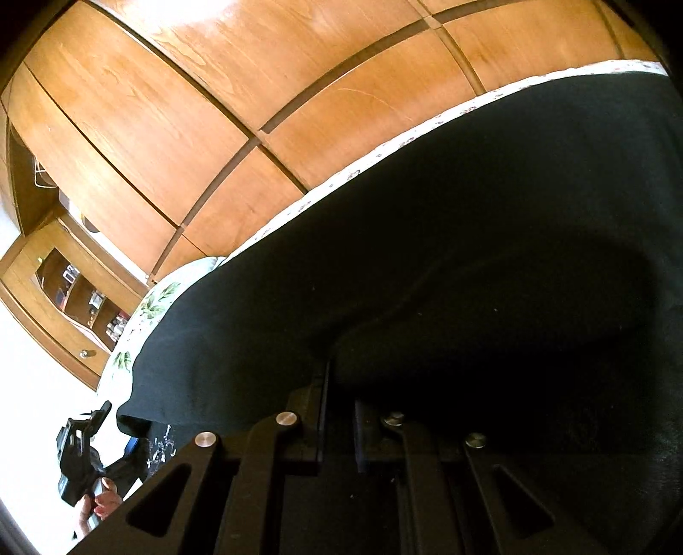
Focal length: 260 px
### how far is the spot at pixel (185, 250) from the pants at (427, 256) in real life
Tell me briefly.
~773 mm

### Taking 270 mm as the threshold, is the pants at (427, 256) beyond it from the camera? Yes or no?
no

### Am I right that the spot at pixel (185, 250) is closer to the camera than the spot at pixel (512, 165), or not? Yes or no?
no

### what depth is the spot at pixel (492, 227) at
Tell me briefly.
111 mm from the camera.

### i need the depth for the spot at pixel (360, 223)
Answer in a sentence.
I'd estimate 152 mm.

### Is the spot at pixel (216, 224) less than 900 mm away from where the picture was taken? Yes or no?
yes

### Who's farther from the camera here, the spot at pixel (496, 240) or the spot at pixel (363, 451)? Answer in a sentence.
That's the spot at pixel (496, 240).

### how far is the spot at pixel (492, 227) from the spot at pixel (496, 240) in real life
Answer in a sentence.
I'd say 8 mm.

